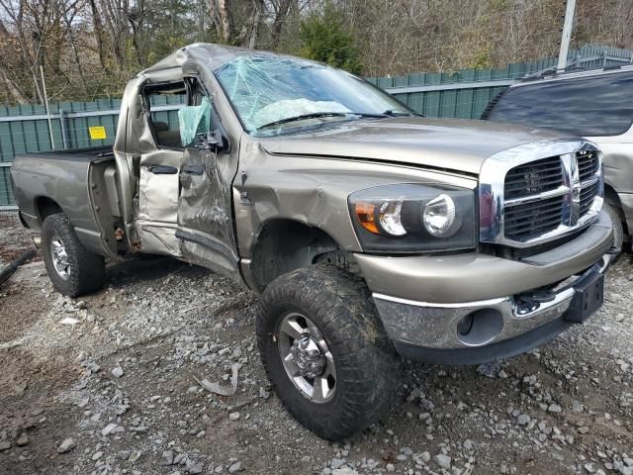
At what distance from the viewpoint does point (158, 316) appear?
4273mm

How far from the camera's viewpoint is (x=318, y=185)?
2.34m

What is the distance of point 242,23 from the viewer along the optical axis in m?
14.9

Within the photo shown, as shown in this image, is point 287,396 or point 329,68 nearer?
point 287,396

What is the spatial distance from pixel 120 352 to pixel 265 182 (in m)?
1.97

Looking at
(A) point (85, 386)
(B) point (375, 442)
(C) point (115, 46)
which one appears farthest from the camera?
(C) point (115, 46)

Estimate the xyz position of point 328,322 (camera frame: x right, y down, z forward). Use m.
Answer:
(0.06, 0.39, 2.25)

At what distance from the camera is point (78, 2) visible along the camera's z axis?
51.3 ft

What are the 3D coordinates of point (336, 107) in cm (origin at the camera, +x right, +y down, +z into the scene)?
(13, -87, 322)

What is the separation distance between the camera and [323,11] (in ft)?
47.8

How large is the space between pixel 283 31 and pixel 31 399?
52.3 ft

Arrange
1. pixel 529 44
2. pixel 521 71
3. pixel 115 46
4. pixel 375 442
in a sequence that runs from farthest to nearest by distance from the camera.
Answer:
pixel 115 46 > pixel 529 44 > pixel 521 71 > pixel 375 442

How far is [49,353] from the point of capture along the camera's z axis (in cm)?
373

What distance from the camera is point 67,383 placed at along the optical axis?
329cm

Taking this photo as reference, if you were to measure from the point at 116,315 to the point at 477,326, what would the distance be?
11.2 feet

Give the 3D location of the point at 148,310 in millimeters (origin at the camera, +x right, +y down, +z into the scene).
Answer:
(-1535, 666, 4426)

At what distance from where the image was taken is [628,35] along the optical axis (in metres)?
15.4

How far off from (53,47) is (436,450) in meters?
17.2

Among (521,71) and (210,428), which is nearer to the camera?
(210,428)

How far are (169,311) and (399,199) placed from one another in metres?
2.96

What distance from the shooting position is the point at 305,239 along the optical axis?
2.87m

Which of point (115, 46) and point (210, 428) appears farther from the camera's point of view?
point (115, 46)

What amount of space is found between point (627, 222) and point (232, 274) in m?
3.72
